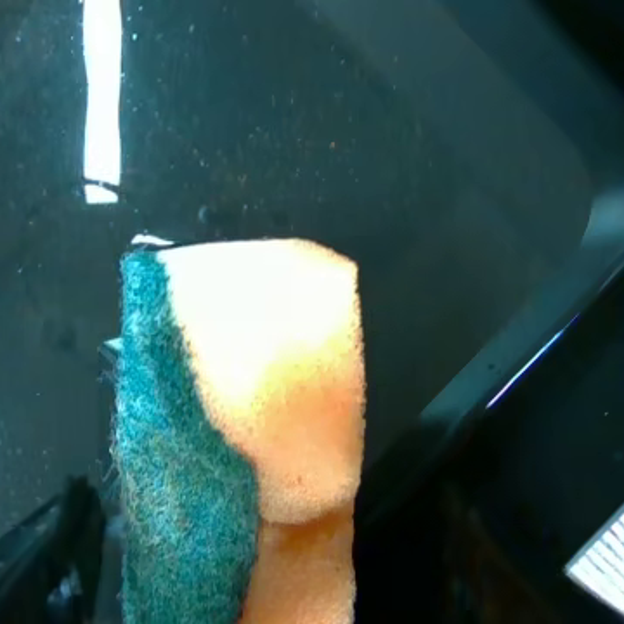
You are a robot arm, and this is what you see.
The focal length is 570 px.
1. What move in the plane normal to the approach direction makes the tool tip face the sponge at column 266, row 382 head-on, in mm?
1 millimetre right / 28 millimetres up
